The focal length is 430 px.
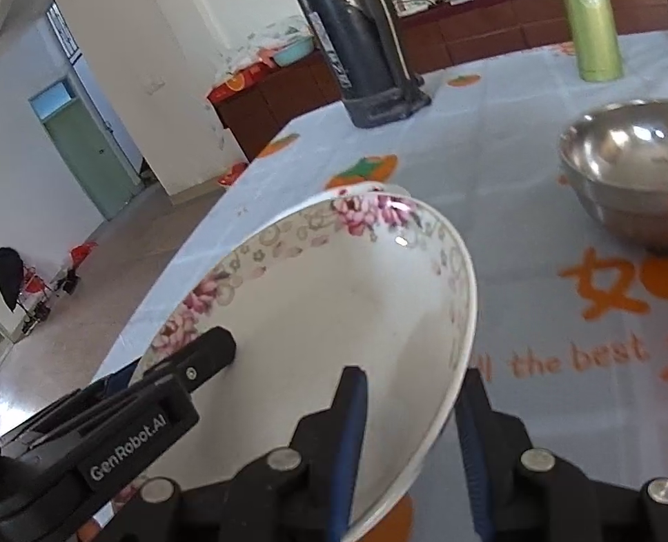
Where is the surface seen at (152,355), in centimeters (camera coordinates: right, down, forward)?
(-9.3, 4.2, 19.8)

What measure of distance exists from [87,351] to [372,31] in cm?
301.5

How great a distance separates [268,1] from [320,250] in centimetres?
294.0

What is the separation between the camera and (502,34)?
1785mm

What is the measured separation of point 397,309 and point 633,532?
0.117m

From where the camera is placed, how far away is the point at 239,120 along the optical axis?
2683 millimetres

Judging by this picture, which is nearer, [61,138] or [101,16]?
[101,16]

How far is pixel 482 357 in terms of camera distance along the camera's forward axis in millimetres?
214

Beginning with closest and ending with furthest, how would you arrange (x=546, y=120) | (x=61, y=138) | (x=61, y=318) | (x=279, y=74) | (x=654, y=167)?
1. (x=654, y=167)
2. (x=546, y=120)
3. (x=279, y=74)
4. (x=61, y=318)
5. (x=61, y=138)

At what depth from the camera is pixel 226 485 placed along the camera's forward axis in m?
0.077

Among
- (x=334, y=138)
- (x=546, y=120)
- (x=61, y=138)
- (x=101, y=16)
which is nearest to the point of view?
(x=546, y=120)

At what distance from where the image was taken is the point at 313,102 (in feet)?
8.035

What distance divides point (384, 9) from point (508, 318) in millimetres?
431

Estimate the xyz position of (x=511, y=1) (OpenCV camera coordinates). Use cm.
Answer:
(81.6, -135.4, 165.3)

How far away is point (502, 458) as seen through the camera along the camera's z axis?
0.074 m

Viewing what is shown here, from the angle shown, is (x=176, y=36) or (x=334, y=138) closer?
(x=334, y=138)

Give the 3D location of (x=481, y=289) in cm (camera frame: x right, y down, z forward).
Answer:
(9.1, 1.1, 25.2)

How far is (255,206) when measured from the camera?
0.547m

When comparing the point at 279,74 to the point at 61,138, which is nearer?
the point at 279,74

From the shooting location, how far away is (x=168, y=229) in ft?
12.008

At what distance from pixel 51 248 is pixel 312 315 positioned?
5678 mm

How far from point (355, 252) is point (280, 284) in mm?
43

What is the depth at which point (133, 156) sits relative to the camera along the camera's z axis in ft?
18.436
